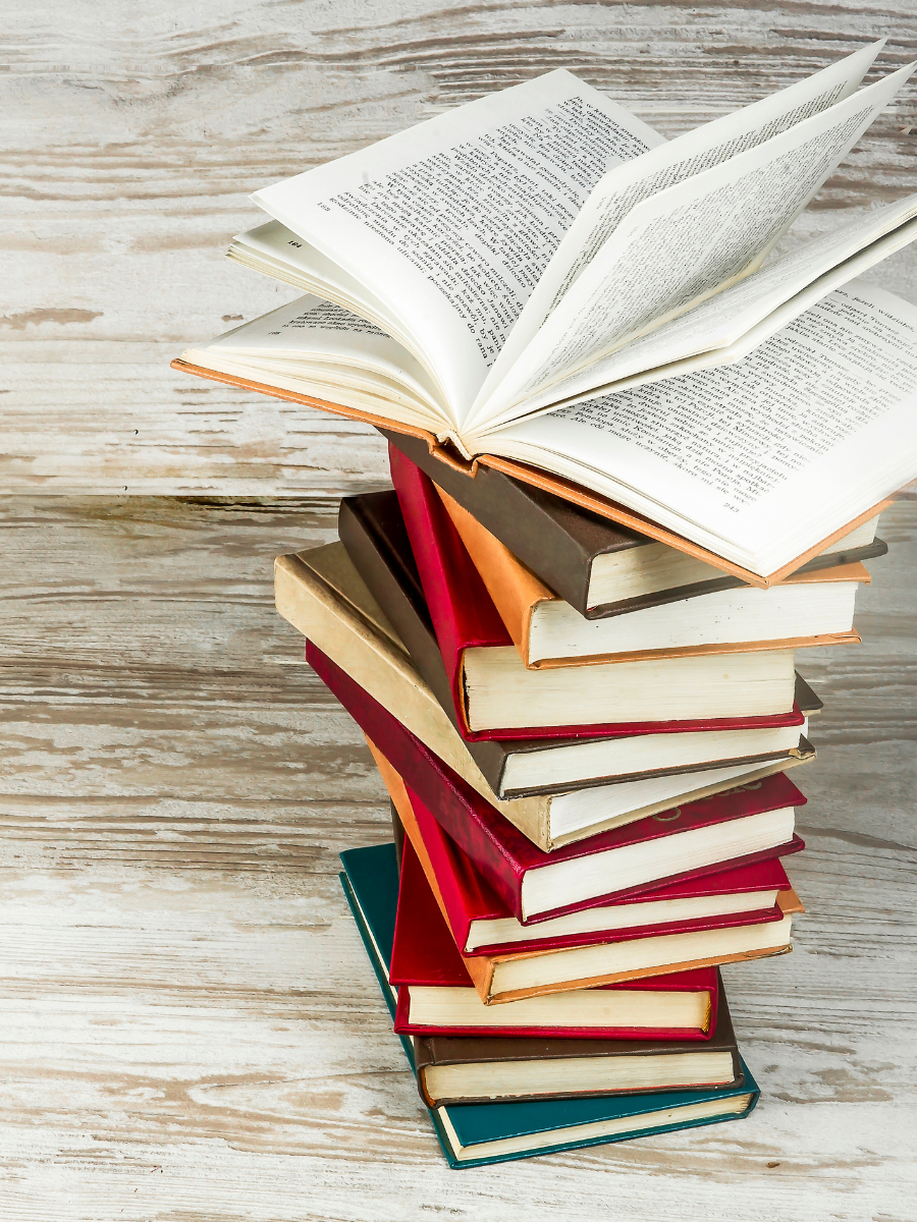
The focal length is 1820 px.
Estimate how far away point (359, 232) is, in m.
0.683
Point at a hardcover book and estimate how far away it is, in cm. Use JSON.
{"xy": [411, 695], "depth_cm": 75.5}
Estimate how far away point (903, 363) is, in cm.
69.9
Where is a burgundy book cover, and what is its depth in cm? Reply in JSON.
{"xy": [507, 839], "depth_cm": 69.9}
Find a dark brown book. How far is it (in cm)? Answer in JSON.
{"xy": [586, 539], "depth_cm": 61.7}
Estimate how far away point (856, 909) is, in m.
0.852
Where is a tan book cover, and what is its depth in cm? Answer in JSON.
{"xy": [491, 961], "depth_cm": 70.6}
